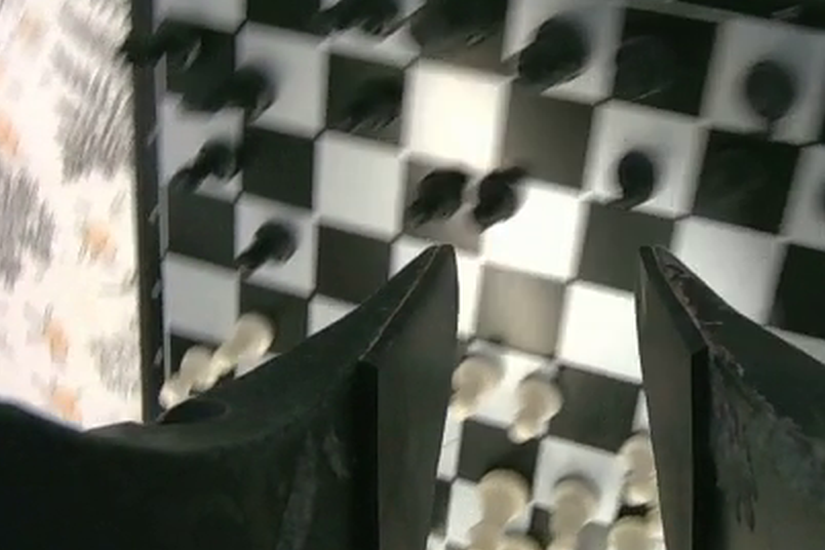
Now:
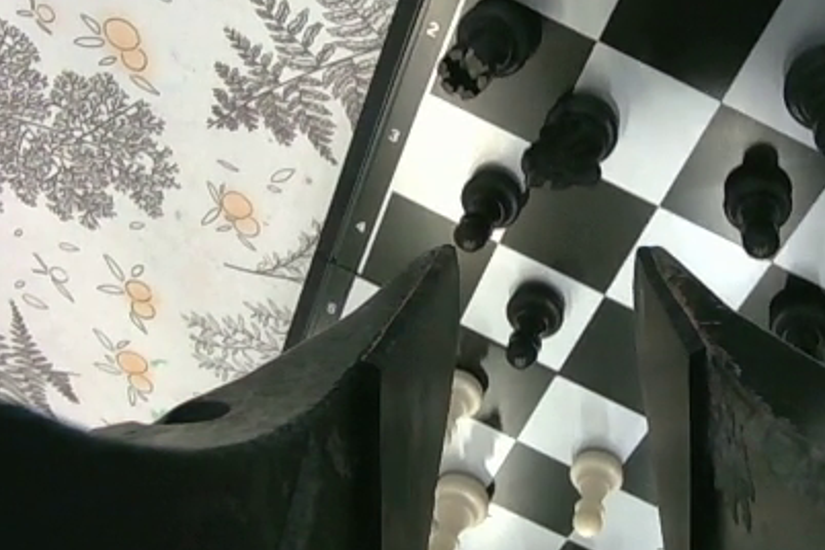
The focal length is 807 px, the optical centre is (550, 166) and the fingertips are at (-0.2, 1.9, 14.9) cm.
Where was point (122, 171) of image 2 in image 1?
[20, 234]
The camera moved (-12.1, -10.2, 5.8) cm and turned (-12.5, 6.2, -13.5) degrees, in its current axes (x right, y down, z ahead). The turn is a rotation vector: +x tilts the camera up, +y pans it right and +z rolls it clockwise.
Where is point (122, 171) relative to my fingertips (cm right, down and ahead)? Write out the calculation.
Same point in image 1: (20, 234)
Lens distortion: small
Without the rotation = (20, 234) rotated by (12.5, -6.2, 13.5) degrees = (-109, -94)
Parallax in y = -94 - 171 = -265 px
Pixels from centre = -94 - 166 = -260 px
Depth = (focal length * move down - pixels from centre * move ahead) / parallax = (807 * (-10.2) - (-260) * 5.8) / (-265) = (-8231.4 - (-1508)) / (-265) = -6723.4 / (-265) = 25.4 cm
Right of the camera = (x - centre x) * depth / focal length = (122 - 550) * 25.4 / 807 = -13.5 cm
Down from the camera = (y - centre y) * depth / focal length = (171 - 166) * 25.4 / 807 = 0.2 cm
From the fingertips = (right, down, depth) - fingertips = (-13.5, 0.2, 25.4) - (-0.2, 1.9, 14.9) = (-13.3, -1.7, 10.5) cm
Between the fingers? no
